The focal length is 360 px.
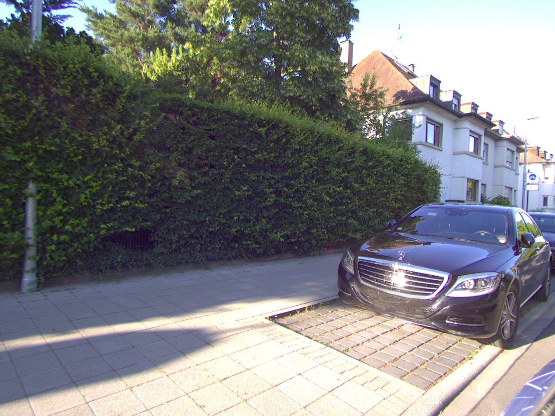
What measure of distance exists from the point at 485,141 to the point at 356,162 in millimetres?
20815

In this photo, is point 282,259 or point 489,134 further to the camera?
point 489,134

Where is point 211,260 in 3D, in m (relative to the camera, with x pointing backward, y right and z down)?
(-6.76, -1.26, 0.95)

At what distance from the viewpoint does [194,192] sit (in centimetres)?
607

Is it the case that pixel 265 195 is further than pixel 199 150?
Yes

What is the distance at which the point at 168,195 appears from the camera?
5.91m

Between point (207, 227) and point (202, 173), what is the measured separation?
95cm

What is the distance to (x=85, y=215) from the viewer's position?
4.91 meters

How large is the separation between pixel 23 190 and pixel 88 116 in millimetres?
1244

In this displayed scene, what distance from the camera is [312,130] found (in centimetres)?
805

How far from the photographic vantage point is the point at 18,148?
4.25m

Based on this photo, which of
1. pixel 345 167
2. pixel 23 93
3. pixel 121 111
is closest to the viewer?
pixel 23 93

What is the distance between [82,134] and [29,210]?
1.17 metres

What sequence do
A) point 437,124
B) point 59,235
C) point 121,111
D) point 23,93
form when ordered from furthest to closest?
point 437,124 → point 121,111 → point 59,235 → point 23,93

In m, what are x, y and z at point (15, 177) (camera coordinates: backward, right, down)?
(-4.25, -3.28, -0.37)

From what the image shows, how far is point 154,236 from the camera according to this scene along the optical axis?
5.83 meters

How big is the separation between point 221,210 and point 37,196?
118 inches

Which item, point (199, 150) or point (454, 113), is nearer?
point (199, 150)

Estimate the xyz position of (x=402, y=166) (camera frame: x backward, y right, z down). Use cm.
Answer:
(-1135, 378, -122)

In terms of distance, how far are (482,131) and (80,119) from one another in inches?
1056

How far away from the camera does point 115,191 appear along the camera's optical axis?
515 cm

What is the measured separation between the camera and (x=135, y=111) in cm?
530

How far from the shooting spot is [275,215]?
7.57 metres
